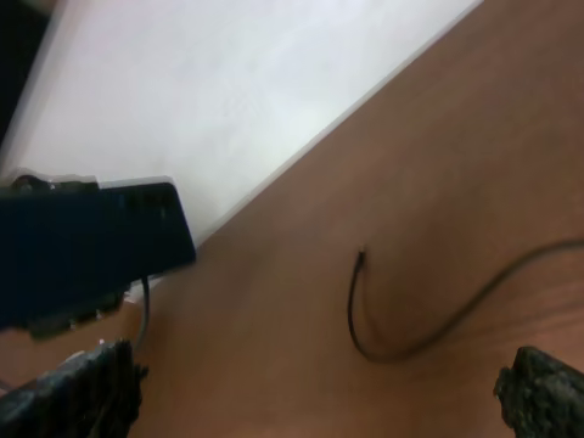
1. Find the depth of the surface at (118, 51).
Roughly 22.4 in from the viewpoint.
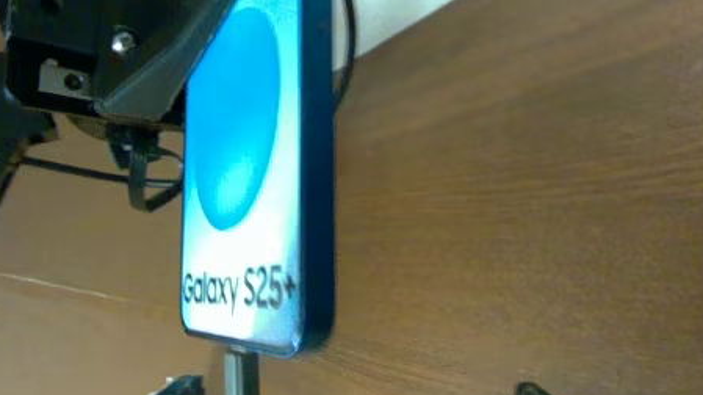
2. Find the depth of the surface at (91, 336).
Roughly 31.9 in from the viewpoint.
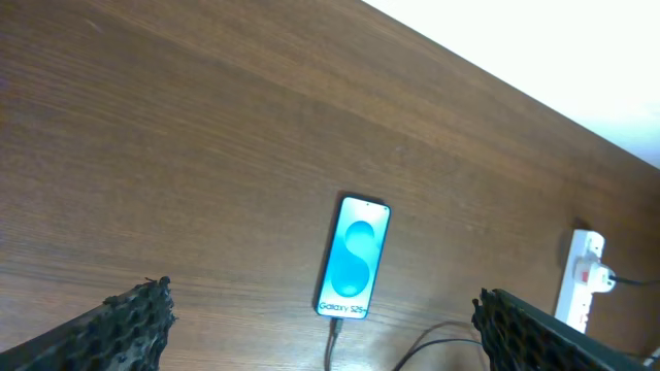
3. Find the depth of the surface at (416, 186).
Roughly 19.3 in from the viewpoint.
